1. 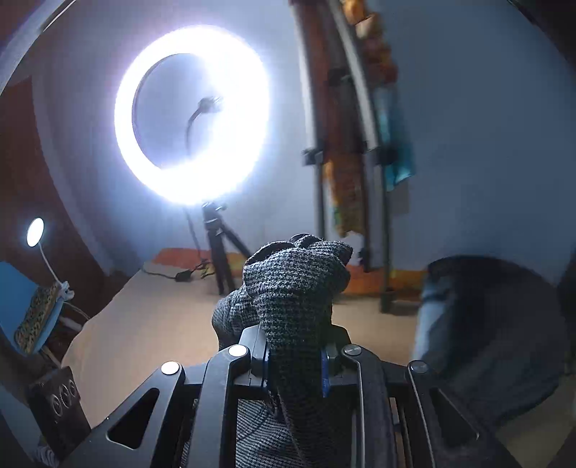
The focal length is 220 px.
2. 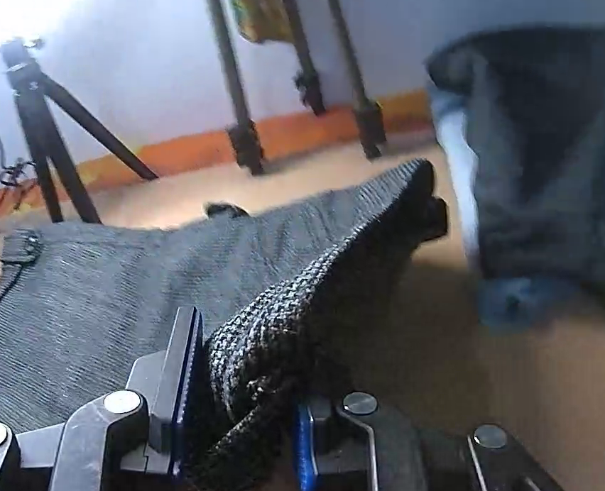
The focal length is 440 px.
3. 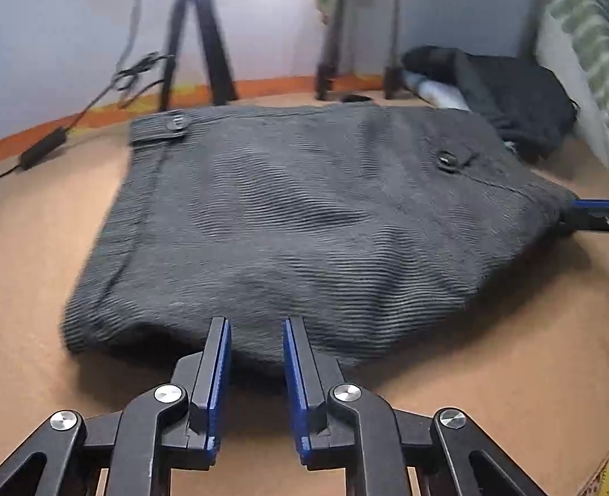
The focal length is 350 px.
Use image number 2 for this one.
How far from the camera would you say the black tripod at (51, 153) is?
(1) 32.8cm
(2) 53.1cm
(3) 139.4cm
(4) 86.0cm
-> 1
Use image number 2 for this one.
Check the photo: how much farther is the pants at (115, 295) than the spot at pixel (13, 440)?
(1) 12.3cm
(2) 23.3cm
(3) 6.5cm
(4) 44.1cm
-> 2
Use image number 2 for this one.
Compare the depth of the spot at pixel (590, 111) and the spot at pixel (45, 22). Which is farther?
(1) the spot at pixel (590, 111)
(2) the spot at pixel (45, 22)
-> 2
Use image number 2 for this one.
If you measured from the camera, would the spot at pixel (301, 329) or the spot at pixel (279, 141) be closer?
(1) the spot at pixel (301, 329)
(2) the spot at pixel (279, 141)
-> 1
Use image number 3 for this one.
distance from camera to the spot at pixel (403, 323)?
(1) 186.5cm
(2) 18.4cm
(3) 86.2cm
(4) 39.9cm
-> 2
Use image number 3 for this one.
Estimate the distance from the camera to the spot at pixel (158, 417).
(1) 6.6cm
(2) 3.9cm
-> 1
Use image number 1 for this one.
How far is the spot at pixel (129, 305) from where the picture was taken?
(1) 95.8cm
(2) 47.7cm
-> 2
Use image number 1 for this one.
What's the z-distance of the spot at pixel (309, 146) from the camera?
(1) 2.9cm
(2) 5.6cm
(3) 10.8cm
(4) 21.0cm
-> 4
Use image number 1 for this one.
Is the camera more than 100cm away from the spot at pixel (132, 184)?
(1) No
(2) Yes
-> 1
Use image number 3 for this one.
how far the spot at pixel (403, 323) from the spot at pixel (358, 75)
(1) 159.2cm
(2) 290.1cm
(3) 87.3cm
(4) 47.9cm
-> 4
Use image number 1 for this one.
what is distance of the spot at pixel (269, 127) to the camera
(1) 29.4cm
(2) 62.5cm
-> 1
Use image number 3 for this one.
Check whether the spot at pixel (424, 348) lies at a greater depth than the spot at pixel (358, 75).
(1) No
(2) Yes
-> 1
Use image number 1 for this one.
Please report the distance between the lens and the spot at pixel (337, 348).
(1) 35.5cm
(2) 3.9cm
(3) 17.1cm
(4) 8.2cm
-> 4
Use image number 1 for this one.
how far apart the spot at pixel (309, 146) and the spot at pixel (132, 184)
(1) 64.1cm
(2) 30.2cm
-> 1
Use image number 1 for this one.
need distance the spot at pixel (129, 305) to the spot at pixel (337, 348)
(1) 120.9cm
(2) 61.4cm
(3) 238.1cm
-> 2
